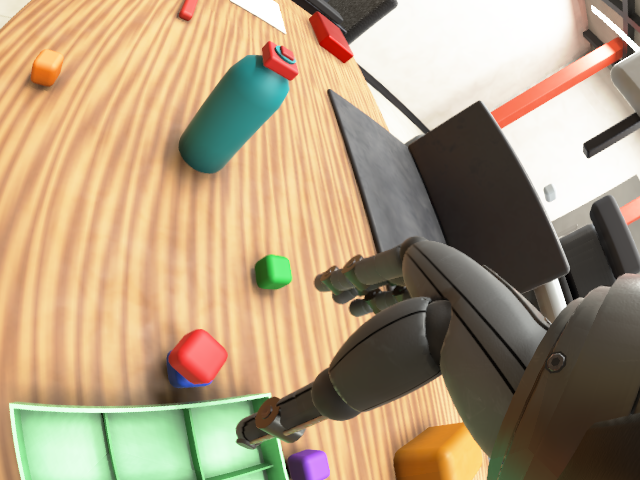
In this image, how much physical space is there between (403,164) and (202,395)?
0.83 meters

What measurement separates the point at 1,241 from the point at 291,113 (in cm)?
52.5

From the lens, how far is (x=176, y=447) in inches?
7.78

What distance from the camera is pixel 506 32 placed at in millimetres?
3443

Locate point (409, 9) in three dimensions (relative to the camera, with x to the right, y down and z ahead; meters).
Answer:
(1.175, -3.026, 3.139)

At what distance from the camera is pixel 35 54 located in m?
0.21

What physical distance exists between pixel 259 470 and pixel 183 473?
7.0 cm

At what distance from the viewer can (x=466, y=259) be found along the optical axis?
0.09m

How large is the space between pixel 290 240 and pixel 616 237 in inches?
47.01

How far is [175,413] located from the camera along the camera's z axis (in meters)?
0.21

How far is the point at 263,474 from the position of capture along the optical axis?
0.774 feet

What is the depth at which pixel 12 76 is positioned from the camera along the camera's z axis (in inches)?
7.29

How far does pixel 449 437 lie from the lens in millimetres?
366

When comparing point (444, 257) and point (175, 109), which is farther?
point (175, 109)

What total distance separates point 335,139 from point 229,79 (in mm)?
415

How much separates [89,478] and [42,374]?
0.09 m

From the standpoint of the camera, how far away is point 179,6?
1.501 ft

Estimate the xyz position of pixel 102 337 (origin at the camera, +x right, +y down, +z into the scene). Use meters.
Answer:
(-0.178, 0.080, 0.200)

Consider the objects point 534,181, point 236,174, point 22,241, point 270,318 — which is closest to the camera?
point 22,241

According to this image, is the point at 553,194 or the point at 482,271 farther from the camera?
the point at 553,194

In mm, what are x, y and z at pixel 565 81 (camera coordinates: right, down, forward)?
(3675, -2373, 3141)

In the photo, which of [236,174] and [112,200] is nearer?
[112,200]

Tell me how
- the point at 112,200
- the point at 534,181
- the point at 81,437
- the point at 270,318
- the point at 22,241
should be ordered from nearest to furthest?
1. the point at 81,437
2. the point at 22,241
3. the point at 112,200
4. the point at 270,318
5. the point at 534,181
